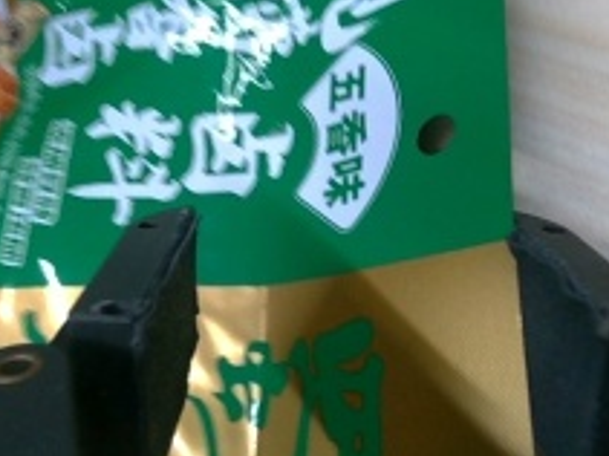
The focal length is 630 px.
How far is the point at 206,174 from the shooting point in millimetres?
136

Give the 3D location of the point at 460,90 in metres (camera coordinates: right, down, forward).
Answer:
(0.030, -0.026, 0.120)

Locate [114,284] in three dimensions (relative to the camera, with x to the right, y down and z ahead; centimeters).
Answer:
(-2.3, 0.7, 7.6)

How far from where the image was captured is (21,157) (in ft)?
0.501

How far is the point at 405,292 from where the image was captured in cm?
11.2

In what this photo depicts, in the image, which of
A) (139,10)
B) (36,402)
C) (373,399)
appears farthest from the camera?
(139,10)

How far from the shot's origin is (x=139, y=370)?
0.227 ft

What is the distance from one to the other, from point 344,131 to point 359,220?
0.065 ft

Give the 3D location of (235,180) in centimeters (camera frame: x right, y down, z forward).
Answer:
(-1.5, -1.0, 13.3)

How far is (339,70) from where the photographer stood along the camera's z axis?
0.435 ft

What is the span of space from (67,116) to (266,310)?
0.074 m

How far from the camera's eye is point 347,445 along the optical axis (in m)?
0.107

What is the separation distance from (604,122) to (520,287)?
53 millimetres

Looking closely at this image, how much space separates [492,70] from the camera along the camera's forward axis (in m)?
0.118

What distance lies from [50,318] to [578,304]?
10.7 centimetres

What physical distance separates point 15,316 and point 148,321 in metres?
0.083

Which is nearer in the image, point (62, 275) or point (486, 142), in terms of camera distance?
point (486, 142)

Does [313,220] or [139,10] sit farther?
[139,10]

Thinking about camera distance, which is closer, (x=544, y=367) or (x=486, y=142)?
(x=544, y=367)

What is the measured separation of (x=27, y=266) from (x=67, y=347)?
0.082 metres

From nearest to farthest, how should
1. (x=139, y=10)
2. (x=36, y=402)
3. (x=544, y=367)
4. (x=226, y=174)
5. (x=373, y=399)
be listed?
(x=36, y=402) → (x=544, y=367) → (x=373, y=399) → (x=226, y=174) → (x=139, y=10)

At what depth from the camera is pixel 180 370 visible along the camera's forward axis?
87mm

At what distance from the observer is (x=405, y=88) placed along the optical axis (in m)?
0.125
